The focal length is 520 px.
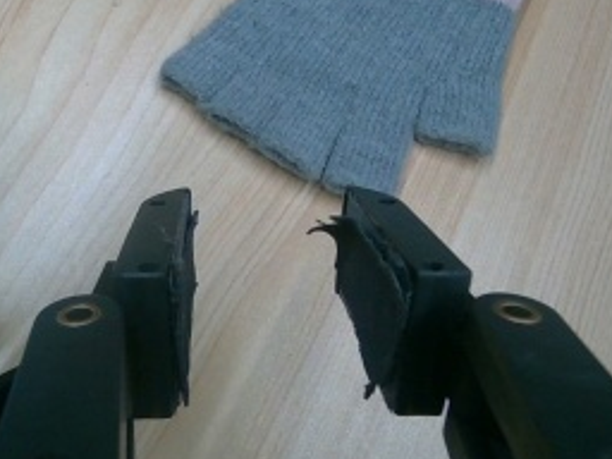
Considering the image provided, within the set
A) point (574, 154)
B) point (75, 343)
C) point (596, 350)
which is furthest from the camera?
point (574, 154)

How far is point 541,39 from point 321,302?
0.156 m

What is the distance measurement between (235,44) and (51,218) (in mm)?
94

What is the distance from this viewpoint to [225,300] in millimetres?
157

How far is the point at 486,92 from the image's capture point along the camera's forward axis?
0.208 meters

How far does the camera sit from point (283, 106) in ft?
0.617

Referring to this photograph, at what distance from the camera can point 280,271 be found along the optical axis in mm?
165

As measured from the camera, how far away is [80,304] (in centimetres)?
7.4

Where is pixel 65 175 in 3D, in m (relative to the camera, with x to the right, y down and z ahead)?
(-0.079, -0.018, 0.162)

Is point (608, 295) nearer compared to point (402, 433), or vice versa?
point (402, 433)

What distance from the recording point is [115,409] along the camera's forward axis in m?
0.056

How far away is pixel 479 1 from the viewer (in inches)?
9.05

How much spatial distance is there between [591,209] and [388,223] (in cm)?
13.9

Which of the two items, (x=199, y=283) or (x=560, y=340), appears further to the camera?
(x=199, y=283)

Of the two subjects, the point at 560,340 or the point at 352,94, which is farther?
the point at 352,94

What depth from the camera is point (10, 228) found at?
15.0 centimetres

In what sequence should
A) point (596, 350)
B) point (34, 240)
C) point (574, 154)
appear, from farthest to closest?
point (574, 154), point (596, 350), point (34, 240)

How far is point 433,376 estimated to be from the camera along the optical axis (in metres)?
0.086

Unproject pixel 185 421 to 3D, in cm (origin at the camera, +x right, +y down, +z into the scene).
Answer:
(-3.4, 5.4, 14.0)

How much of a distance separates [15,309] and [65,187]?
0.042 meters

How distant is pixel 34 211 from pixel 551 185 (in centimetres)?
18.1

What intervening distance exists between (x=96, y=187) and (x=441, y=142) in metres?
0.123

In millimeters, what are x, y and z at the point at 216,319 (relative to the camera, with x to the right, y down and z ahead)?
(-27, 27, 154)
